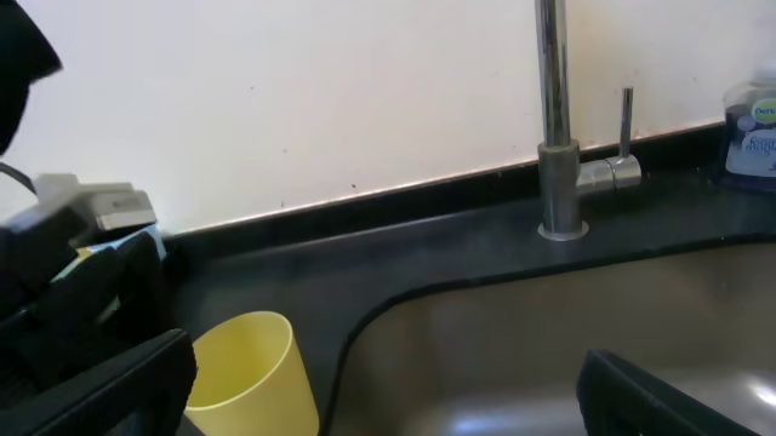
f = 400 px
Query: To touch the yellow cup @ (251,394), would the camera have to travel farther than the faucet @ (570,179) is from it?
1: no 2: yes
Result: 1
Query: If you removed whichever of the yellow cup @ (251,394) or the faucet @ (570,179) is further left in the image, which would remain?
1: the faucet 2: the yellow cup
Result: 1
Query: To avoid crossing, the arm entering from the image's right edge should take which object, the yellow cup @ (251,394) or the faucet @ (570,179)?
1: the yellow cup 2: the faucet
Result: 2
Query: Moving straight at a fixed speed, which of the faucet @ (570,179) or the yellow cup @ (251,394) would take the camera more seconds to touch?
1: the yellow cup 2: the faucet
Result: 2
